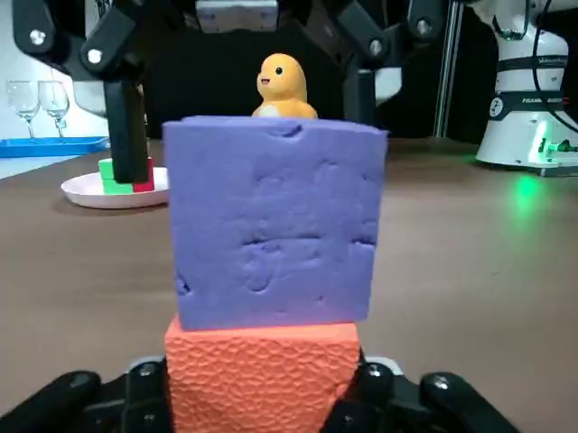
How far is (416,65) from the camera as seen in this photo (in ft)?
4.184

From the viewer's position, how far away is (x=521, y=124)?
666 millimetres

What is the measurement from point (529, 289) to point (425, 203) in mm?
230

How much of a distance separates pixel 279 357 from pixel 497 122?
77.0cm

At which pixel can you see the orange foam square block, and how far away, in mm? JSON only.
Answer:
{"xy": [262, 379], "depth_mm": 101}

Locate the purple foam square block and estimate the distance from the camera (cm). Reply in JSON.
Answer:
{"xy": [275, 221], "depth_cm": 9.2}

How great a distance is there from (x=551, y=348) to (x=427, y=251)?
0.444 ft

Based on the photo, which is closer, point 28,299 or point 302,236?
point 302,236

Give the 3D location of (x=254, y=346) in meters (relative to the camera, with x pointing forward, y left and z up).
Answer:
(0.099, 0.010, -0.035)

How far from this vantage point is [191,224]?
0.297 feet

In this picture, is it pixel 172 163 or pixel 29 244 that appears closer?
pixel 172 163

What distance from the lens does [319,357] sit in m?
0.101

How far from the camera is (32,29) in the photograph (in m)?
0.141

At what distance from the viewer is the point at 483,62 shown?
111.7 centimetres

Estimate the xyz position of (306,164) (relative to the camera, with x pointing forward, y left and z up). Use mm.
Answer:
(89, -4, 14)

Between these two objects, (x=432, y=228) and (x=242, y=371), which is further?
(x=432, y=228)

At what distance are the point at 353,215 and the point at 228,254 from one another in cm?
3.5

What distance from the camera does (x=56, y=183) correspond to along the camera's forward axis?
0.587 meters

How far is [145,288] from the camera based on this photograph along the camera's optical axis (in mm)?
253
